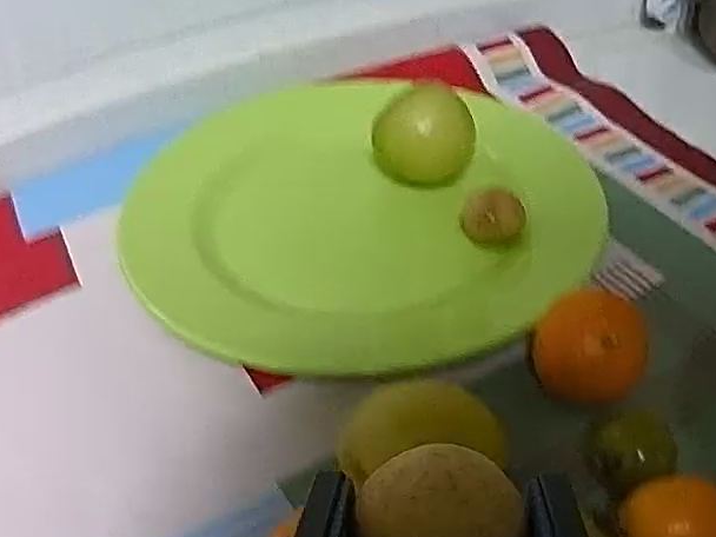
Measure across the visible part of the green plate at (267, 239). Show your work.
True size ~ 21.6 cm
Edge pixels: (118, 229), (605, 229)
Size in the image = 605 - 118 = 487 px
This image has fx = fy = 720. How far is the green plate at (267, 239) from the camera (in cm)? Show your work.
Distance from the camera = focal length * true size / size in the image = 720 * 21.6 / 487 = 31.9 cm
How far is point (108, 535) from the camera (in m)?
0.21
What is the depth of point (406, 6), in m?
0.43
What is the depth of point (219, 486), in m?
0.23
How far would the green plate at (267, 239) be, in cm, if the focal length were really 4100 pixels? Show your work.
Distance from the camera = focal length * true size / size in the image = 4100 * 21.6 / 487 = 181.8 cm
